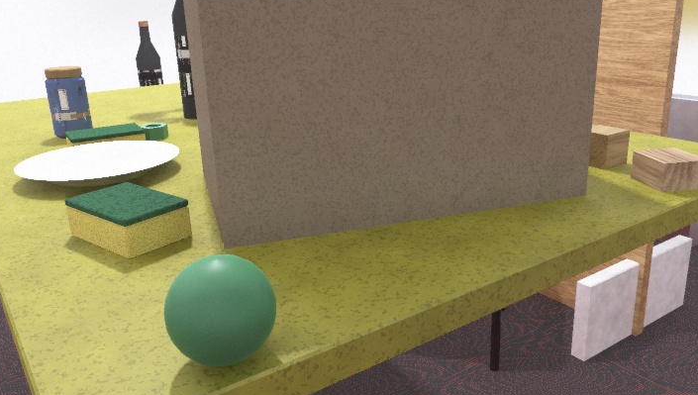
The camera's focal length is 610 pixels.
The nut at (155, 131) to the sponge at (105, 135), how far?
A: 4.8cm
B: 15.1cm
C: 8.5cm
C
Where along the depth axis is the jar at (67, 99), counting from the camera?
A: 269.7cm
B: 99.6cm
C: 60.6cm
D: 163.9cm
B
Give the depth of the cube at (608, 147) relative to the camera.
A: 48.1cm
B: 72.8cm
B
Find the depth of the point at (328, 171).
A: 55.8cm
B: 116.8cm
A
